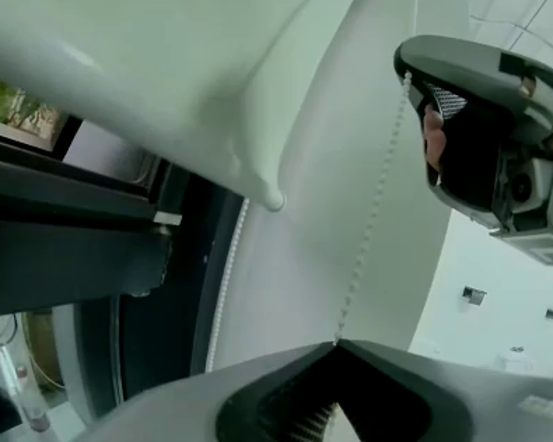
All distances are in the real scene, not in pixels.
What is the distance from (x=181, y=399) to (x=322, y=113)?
1.220ft

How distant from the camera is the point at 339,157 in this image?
0.305m

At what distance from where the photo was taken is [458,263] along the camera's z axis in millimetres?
1312

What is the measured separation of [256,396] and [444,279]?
191.5 cm

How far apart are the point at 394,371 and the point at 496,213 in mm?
121

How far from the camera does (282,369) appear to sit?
73mm

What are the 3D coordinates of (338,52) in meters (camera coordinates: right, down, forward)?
(0.098, -0.320, 0.333)

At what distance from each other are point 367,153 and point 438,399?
0.309 metres

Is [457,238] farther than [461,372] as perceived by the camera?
Yes

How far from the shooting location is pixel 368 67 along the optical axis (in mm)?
307

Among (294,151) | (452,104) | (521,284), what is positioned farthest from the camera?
(521,284)

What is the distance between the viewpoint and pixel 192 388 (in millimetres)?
64

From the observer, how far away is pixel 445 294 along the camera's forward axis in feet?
4.269

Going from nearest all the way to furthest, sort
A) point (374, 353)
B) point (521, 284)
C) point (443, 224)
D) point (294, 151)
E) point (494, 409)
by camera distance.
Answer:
point (494, 409)
point (374, 353)
point (443, 224)
point (294, 151)
point (521, 284)

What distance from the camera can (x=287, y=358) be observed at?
0.083 meters

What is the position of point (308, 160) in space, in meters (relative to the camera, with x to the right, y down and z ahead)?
(0.048, -0.095, 0.323)

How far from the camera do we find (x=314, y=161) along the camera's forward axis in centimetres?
31.9

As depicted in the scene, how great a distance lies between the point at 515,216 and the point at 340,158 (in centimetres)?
24.7

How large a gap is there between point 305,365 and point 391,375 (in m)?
0.035

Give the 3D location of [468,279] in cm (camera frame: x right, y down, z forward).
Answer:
(157.1, 46.4, 125.2)

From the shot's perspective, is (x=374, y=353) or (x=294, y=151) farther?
(x=294, y=151)

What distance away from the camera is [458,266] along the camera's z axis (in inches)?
51.48

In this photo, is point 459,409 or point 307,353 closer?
point 459,409
